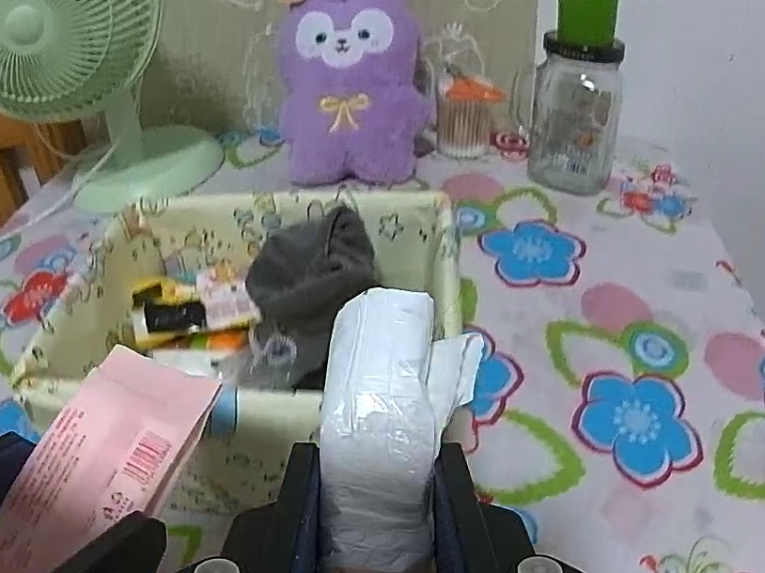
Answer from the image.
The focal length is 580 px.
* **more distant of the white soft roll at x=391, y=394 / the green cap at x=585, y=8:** green cap
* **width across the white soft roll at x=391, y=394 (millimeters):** 24
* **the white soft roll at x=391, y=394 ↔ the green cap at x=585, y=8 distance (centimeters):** 43
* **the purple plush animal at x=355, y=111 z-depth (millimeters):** 492
